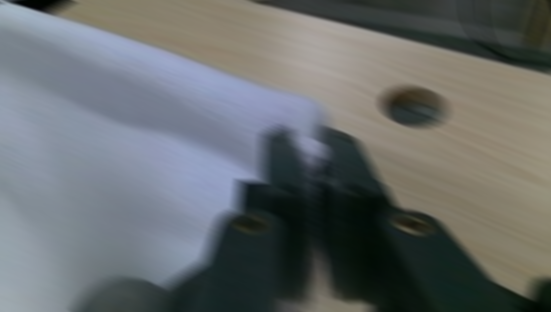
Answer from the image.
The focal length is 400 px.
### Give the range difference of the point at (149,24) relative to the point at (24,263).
Around 0.263 metres, I think.

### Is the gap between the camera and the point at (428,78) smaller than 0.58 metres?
Yes.

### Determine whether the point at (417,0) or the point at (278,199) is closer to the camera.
The nearer one is the point at (278,199).

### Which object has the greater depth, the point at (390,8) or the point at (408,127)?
The point at (390,8) is farther.

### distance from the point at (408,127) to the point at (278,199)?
Somewhere around 0.259 metres.

